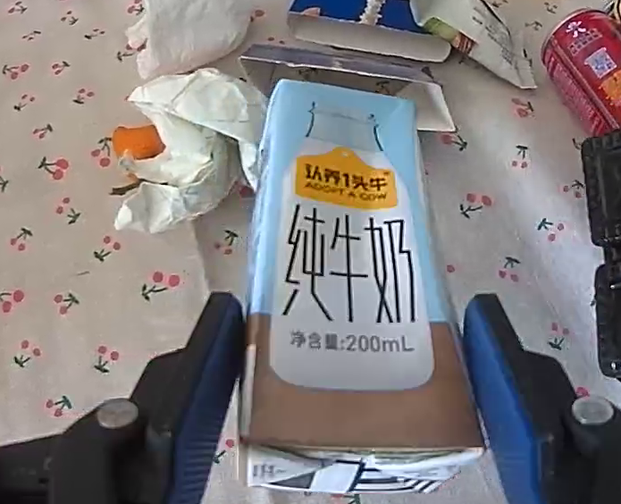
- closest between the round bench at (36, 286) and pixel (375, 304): pixel (375, 304)
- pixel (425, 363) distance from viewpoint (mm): 107
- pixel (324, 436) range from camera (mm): 96
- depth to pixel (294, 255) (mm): 122
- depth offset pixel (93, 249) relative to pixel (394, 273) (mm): 123
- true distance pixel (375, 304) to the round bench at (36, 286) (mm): 186
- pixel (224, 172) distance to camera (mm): 221
